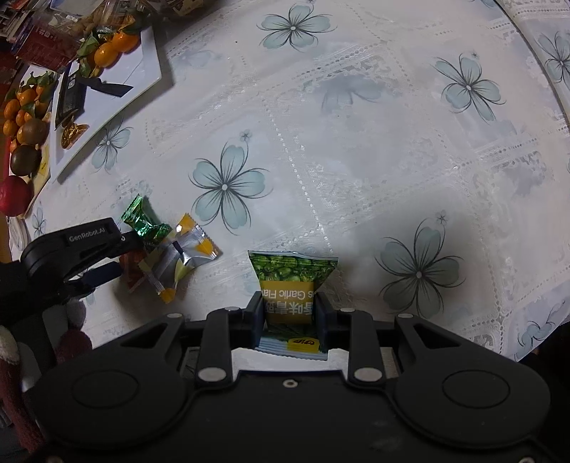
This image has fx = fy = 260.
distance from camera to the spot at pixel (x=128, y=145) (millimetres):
254
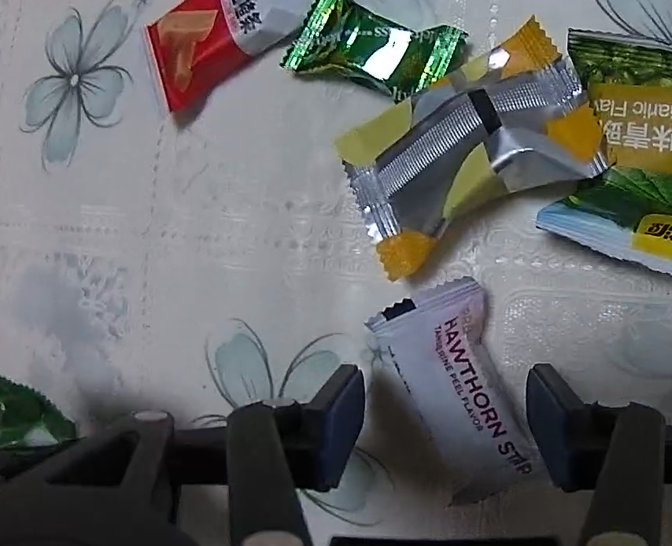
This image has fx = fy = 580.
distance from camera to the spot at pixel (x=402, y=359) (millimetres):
172
